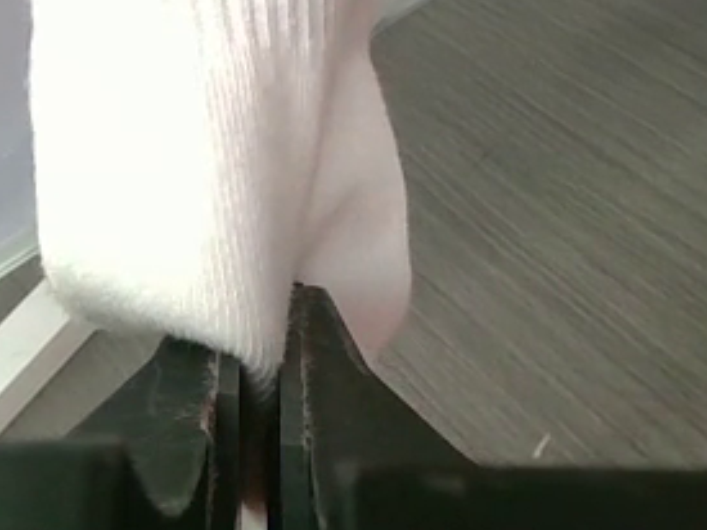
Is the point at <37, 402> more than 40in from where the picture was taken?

no

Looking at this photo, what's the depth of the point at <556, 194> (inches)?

approximately 18in

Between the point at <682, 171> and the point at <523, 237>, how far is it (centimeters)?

approximately 8cm

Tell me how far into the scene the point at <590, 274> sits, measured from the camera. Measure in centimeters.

approximately 44cm

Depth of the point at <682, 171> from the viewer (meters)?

approximately 0.46m

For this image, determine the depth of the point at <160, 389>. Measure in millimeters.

approximately 100mm

